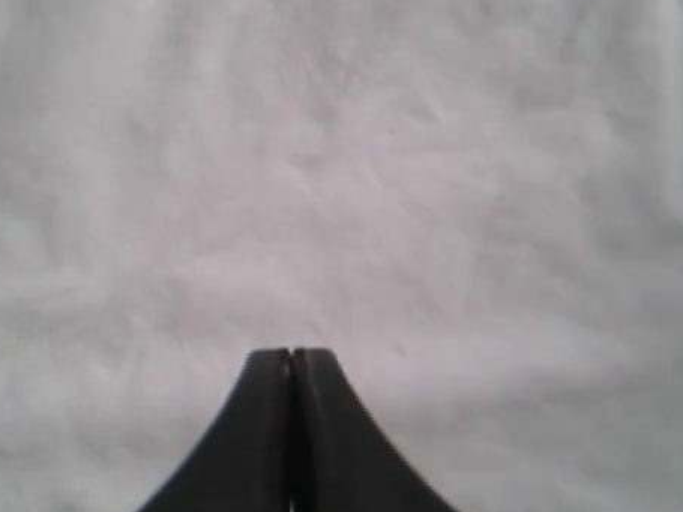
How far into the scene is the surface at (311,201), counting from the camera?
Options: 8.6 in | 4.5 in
8.6 in
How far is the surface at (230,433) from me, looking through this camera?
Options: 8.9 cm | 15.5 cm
8.9 cm
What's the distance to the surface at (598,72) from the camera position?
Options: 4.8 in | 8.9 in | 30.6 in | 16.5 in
8.9 in
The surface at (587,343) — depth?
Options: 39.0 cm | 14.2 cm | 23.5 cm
23.5 cm
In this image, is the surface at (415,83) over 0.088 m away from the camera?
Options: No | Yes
Yes
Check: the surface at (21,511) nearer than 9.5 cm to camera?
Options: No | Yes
No
